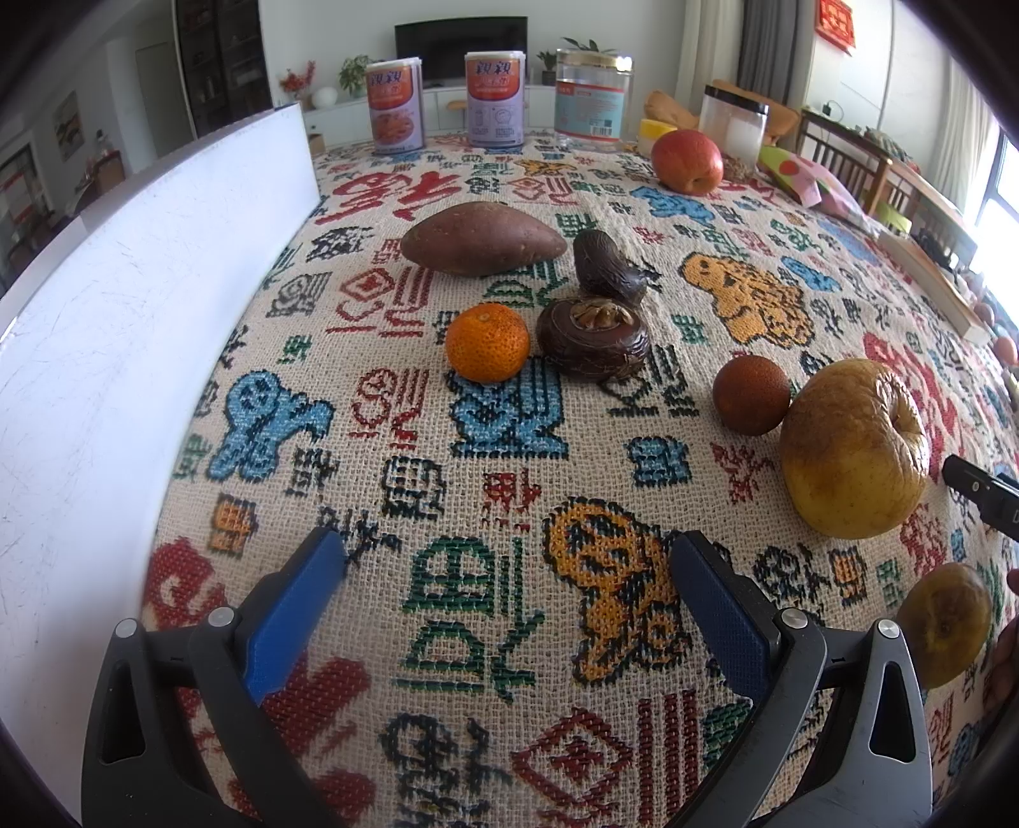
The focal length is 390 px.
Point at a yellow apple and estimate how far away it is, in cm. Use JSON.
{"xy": [826, 452], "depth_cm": 9.0}
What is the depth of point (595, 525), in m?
0.117
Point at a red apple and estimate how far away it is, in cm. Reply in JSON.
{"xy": [684, 157], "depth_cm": 25.7}
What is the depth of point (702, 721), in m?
0.077
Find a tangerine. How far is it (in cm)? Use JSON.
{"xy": [486, 340], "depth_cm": 13.6}
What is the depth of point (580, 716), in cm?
8.2
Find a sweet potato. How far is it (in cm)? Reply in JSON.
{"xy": [476, 237], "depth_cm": 17.2}
